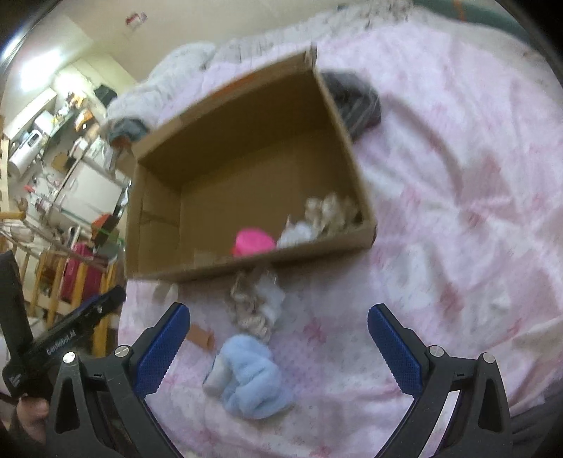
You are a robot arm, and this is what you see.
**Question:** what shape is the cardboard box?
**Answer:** it's a rectangular box with an open top.

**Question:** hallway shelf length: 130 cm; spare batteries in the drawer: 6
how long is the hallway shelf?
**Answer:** 130 cm

**Question:** Please estimate how far the beige fluffy toy near (252, 306) lies from the spot at (228, 276). (in mm) Format: JSON
**Answer:** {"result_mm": 75}

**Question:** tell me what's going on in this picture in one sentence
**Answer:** an open cardboard box with a few soft-looking items in it sits on a pale patterned bedsheet, with a light blue plush and some other small things in front of it and gripper fingers at the bottom.

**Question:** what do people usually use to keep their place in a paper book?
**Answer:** a bookmark

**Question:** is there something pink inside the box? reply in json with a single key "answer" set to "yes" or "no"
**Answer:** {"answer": "yes"}

**Question:** From the camera's point of view, is the spot at (177, 317) more than 70 millimeters away? Format: JSON
**Answer:** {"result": true}

**Question:** Has the light blue plush near (250, 379) got more than 70 millimeters of space between it and the camera? Format: JSON
**Answer:** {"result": true}

